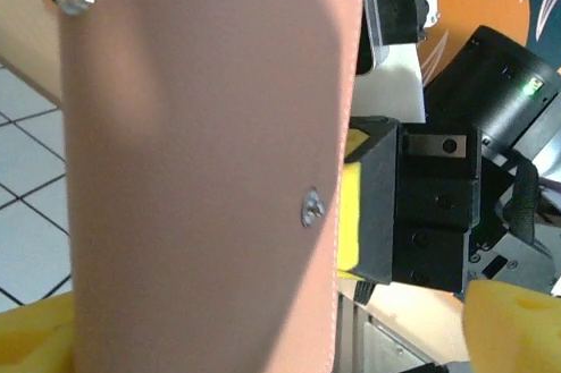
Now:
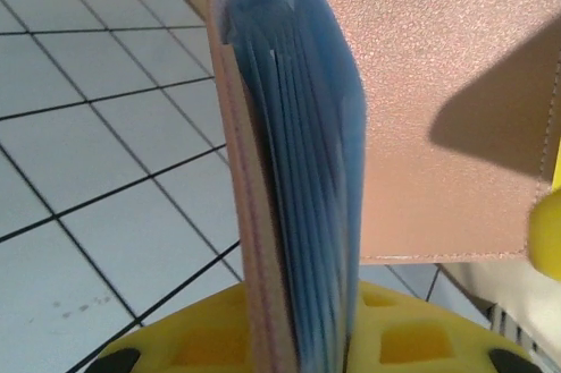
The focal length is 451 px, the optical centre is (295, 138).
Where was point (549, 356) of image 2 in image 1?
[382, 322]
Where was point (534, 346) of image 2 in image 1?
[369, 317]
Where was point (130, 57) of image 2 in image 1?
out of view
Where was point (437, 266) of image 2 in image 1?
hidden
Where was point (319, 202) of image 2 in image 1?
moved
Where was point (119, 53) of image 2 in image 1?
out of view
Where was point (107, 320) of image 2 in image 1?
out of view
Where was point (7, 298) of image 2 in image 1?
out of view
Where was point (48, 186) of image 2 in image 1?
out of view
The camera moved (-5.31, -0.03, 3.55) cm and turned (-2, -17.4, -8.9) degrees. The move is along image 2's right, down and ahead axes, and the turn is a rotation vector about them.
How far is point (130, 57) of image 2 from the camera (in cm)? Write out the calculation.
Same point in image 1: out of view, so can't triangulate
Estimated depth ~ 53.1 cm
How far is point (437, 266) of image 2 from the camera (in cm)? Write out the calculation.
Same point in image 1: hidden, so can't triangulate
Estimated depth ~ 64.7 cm
